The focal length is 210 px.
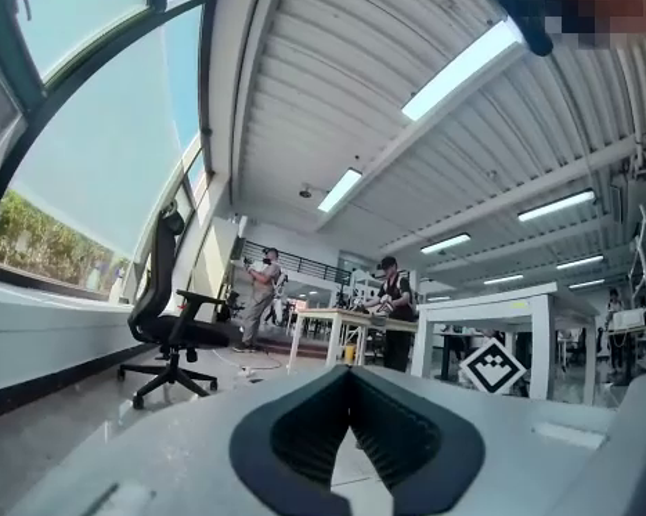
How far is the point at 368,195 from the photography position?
11.334 ft

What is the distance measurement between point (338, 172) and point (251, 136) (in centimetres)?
136.3

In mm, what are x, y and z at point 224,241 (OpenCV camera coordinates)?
(-1423, -243, 2935)

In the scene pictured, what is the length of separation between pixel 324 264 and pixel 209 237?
112.01 inches

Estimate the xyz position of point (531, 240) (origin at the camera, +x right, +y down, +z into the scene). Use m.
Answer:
(4.266, -0.406, 3.121)

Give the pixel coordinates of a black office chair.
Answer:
(176,318)

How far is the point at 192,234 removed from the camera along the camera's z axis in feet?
9.122

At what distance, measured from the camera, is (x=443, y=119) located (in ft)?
5.986

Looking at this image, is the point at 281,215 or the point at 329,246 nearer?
the point at 281,215

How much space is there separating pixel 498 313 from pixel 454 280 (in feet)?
18.034

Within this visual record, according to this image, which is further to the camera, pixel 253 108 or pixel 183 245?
pixel 183 245

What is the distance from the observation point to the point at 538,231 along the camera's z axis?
9.403ft

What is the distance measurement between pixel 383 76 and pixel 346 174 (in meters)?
1.216

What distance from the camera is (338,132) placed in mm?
2376

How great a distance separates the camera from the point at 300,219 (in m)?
4.657

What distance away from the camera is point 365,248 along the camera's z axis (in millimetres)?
5084

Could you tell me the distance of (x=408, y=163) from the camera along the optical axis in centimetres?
258.4
